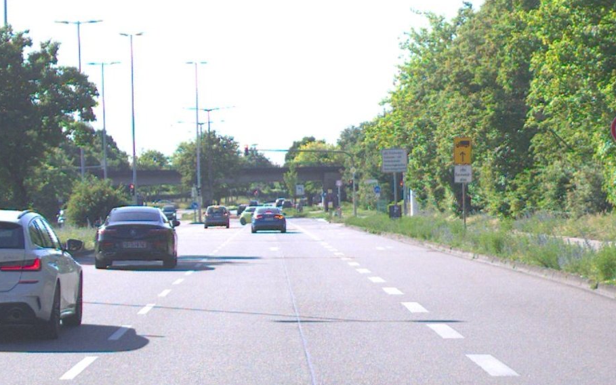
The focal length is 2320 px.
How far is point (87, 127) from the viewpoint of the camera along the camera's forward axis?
71.7m

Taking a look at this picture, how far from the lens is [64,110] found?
66321mm

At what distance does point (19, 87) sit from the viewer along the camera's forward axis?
2610 inches

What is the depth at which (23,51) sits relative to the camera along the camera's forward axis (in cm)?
6660

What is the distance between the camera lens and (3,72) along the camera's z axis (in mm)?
66672

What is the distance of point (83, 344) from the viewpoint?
24.8 meters

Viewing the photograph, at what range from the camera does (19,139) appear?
6528 centimetres

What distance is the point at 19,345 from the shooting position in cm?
2449

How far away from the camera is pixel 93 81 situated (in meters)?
72.3
